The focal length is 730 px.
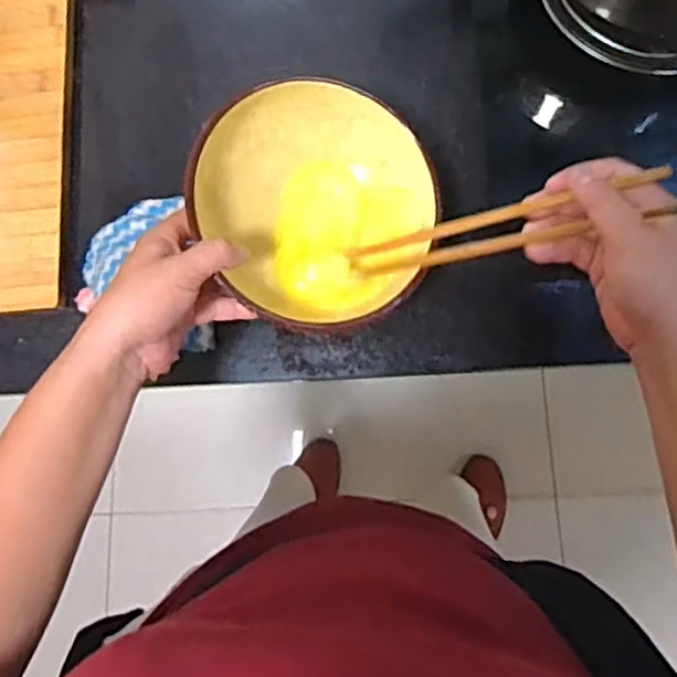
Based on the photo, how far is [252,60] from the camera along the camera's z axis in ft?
2.02

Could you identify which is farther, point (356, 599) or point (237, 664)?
point (356, 599)

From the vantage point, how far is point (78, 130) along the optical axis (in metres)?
0.65

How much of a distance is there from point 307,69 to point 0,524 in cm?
41.7

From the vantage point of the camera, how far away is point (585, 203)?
1.382 ft

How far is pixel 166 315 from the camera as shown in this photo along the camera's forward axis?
0.43 metres

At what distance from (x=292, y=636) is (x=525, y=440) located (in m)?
1.03

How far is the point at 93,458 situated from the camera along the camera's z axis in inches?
17.00

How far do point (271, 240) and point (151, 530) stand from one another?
2.916ft

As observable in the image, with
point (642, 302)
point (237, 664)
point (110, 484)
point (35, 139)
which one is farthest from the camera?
point (110, 484)

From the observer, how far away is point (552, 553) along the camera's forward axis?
4.246 feet

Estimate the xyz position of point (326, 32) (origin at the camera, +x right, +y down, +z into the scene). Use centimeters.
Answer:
(-1.1, -27.6, 60.9)

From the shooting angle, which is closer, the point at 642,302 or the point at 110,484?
the point at 642,302

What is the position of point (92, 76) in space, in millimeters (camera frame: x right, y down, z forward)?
(-229, -246, 647)

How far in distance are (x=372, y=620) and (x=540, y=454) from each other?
100.9 cm

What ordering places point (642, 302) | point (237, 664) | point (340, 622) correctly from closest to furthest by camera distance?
point (237, 664) < point (340, 622) < point (642, 302)

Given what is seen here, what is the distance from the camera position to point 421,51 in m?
0.61

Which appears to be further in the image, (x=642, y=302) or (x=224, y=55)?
(x=224, y=55)

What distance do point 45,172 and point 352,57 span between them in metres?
0.28

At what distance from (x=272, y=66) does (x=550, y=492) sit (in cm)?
93.1

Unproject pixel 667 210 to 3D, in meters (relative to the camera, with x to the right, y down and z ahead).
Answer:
(0.192, -0.077, 0.411)

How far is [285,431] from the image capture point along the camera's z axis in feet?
4.25

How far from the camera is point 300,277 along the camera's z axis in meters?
0.52
